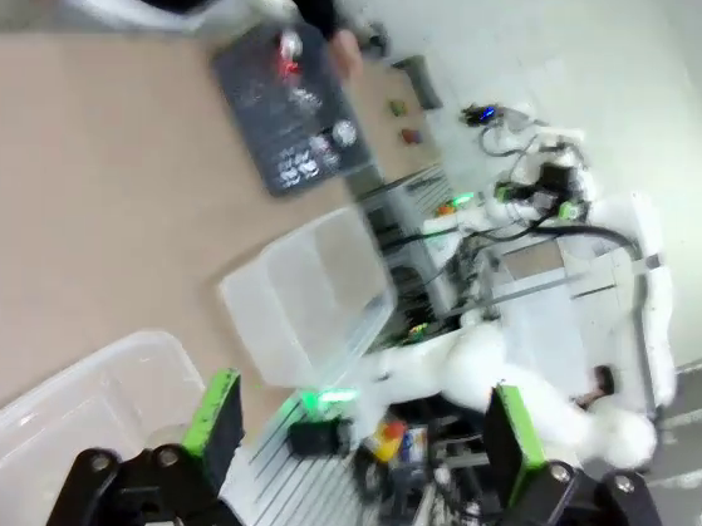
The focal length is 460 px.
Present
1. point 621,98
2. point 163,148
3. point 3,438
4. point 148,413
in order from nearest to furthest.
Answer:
point 3,438 < point 148,413 < point 163,148 < point 621,98

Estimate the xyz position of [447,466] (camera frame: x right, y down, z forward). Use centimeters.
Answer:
(25.6, 53.2, 109.6)

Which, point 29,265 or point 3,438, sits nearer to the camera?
point 3,438

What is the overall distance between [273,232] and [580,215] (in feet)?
1.71

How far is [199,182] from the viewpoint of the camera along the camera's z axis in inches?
24.82

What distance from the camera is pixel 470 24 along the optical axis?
2.92m

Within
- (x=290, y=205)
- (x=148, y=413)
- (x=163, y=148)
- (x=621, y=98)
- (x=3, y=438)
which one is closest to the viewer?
(x=3, y=438)

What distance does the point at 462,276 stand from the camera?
7.031 ft

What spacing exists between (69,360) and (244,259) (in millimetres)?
324

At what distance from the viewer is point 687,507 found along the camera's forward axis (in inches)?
70.15

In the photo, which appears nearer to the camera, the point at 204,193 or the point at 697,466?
the point at 204,193

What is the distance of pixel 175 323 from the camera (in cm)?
52.2

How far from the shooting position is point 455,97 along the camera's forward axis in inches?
123.09

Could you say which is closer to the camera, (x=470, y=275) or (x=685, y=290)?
(x=470, y=275)

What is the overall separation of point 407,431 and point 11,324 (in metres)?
0.94

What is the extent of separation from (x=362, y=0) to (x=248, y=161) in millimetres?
3023

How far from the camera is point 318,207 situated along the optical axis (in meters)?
0.91

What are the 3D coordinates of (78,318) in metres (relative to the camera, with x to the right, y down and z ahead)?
(-0.280, 0.056, 0.409)

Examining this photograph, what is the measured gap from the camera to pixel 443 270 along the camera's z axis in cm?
193.5

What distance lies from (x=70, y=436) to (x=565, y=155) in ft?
2.67

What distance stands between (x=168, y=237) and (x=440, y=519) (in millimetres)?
944

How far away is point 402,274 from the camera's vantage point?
6.812ft

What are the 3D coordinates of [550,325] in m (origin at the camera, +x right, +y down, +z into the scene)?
(0.854, 0.264, 1.807)
